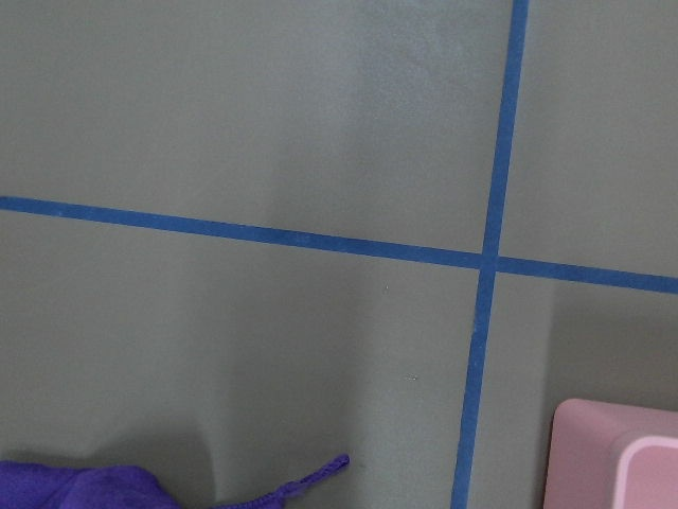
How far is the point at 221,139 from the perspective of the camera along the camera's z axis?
0.32 meters

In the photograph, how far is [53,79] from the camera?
13.11 inches

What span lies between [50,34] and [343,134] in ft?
0.70

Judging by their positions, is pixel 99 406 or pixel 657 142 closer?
pixel 657 142

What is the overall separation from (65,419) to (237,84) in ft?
0.82

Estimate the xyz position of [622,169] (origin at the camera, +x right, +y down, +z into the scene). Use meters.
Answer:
(0.175, -0.052, 0.303)

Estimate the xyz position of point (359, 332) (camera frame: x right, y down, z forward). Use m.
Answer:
(0.012, 0.051, 0.312)

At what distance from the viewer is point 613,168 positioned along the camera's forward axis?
0.30m

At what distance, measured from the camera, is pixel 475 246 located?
0.31 m

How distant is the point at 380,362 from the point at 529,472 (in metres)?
0.11

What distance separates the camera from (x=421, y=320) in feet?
1.01

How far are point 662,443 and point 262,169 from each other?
256 mm

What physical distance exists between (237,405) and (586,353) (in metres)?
0.22

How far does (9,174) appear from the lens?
0.33 metres

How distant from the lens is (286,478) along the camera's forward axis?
0.31m

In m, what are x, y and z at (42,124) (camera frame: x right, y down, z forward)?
(-0.202, -0.087, 0.333)

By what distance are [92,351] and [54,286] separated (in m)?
0.05

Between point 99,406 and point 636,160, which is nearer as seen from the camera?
point 636,160

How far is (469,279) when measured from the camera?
1.010ft

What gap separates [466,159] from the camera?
310 mm
